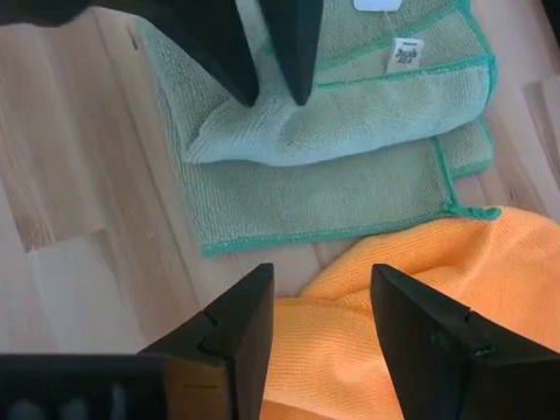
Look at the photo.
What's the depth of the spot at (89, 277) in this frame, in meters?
0.217 m.
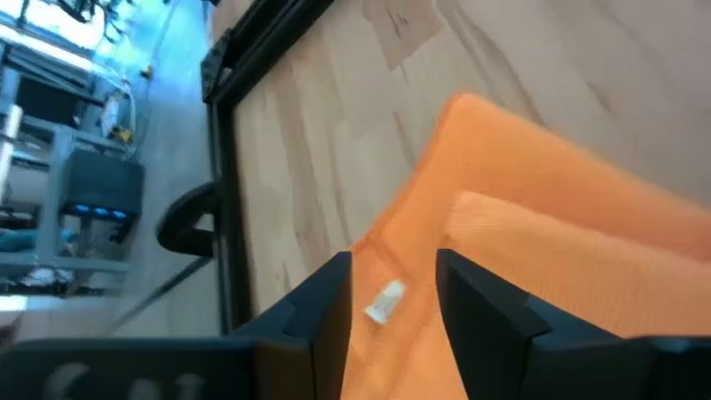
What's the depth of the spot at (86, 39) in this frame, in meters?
3.775 m.
